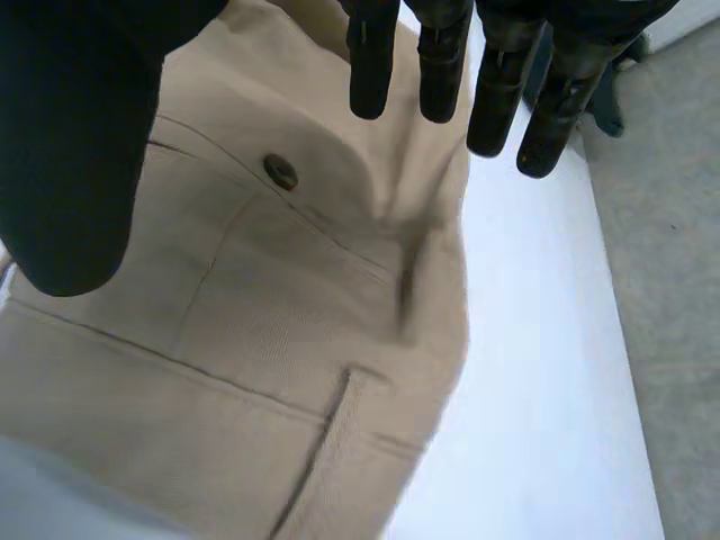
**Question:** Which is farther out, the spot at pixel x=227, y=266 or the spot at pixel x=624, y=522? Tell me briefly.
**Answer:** I'd go with the spot at pixel x=624, y=522.

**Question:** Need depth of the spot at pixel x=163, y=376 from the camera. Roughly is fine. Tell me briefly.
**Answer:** About 19 cm from the camera.

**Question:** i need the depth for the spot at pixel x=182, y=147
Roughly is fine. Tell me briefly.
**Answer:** The depth is 23 cm.

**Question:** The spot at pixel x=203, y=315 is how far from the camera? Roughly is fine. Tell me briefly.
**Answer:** Roughly 21 cm from the viewpoint.

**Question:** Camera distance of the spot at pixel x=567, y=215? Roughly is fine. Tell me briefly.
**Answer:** 64 cm or so.

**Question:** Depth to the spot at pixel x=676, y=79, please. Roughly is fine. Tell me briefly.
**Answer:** I'd say 77 cm.

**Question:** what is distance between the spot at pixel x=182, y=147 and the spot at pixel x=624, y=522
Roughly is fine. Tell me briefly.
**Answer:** My estimate is 57 cm.

